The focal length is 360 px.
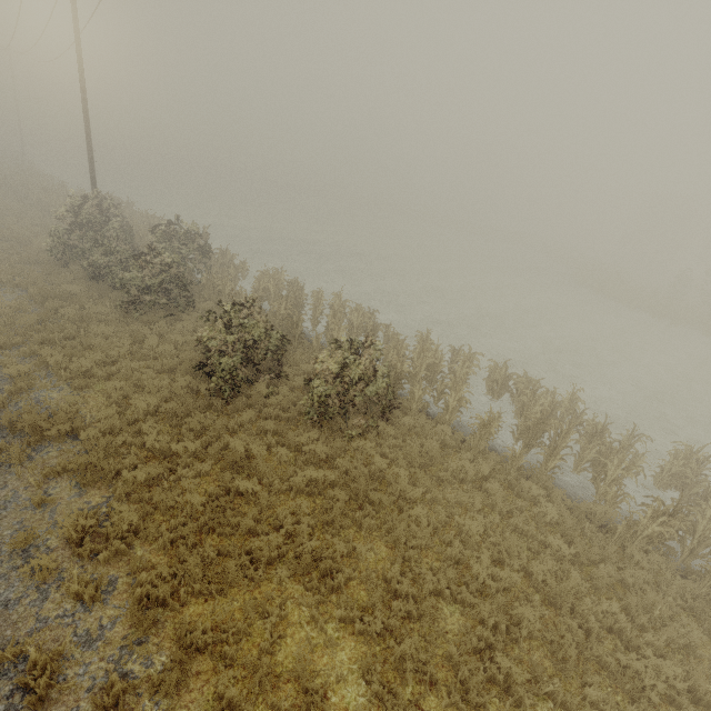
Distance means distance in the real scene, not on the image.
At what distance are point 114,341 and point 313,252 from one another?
2194 centimetres

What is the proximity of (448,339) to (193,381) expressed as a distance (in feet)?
43.6

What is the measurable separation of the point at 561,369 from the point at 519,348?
2.47 metres

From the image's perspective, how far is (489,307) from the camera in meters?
26.6

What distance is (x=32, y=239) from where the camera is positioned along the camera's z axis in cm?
2002

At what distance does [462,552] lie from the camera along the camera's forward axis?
25.5 ft

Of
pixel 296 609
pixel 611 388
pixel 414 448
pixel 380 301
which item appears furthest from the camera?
pixel 380 301

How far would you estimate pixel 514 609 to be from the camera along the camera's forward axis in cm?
666

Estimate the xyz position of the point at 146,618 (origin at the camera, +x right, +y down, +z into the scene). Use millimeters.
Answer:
(-3256, 4085, 5527)

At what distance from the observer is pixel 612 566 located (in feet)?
26.2

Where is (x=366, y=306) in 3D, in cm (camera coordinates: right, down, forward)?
(65, -306, 2197)

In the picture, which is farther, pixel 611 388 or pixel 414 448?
pixel 611 388

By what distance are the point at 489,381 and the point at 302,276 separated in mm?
15653

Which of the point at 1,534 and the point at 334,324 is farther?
the point at 334,324

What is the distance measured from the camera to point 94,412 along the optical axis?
29.8 ft

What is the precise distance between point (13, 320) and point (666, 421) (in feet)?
86.2

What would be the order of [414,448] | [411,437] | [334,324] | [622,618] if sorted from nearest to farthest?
[622,618], [414,448], [411,437], [334,324]

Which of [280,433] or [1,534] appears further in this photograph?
[280,433]

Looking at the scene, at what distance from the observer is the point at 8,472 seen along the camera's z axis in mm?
7633

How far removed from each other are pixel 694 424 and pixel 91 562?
2200 cm

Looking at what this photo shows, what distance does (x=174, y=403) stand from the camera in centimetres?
998
